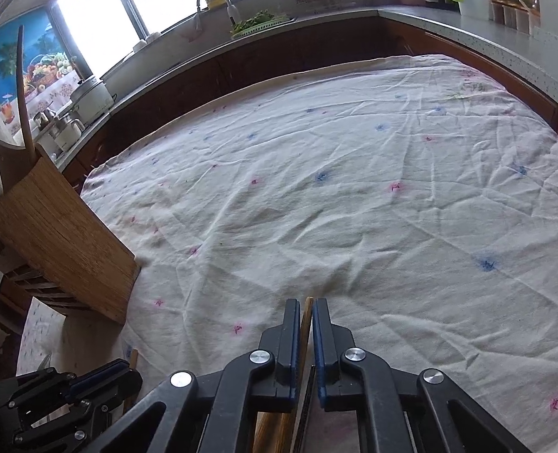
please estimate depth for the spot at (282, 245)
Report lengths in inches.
approx. 6.5in
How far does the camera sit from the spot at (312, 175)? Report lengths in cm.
approx. 19.8cm
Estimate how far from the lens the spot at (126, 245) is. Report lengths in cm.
approx. 23.7cm
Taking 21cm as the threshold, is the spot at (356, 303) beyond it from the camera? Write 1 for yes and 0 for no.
0
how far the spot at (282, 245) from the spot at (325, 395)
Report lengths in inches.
approx. 4.3in
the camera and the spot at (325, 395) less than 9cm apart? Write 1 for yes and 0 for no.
1
